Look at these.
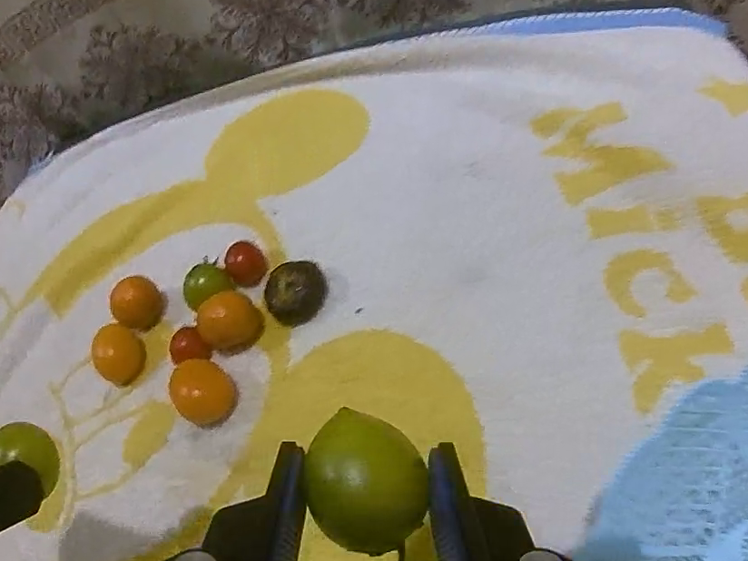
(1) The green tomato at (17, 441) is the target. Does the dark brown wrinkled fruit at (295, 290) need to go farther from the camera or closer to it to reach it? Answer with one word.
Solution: closer
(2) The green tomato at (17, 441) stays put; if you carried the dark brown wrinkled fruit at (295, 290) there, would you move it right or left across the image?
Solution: left
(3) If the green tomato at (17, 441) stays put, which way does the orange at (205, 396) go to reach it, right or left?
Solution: left
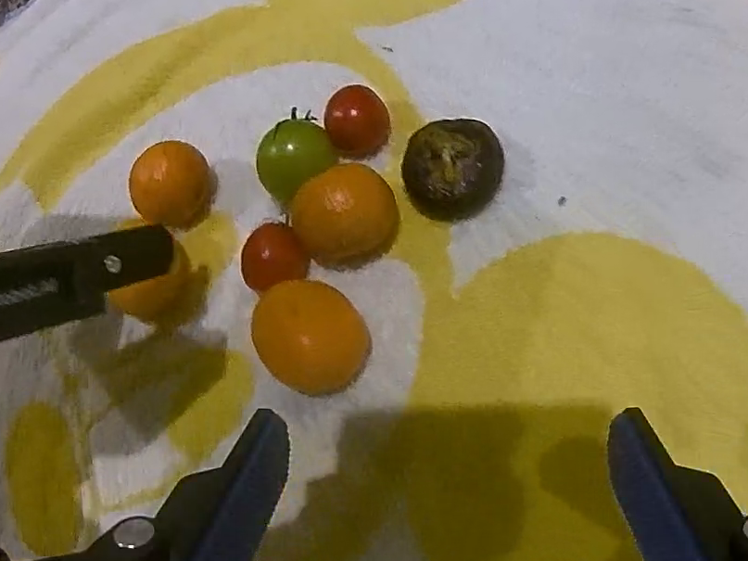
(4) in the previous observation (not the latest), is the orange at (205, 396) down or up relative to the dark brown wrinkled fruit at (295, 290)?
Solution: down
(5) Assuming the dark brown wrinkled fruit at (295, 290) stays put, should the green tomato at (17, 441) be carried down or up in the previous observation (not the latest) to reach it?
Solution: up
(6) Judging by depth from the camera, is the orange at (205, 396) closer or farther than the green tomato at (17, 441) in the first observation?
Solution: farther
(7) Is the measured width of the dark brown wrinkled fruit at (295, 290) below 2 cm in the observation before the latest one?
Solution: Nope.
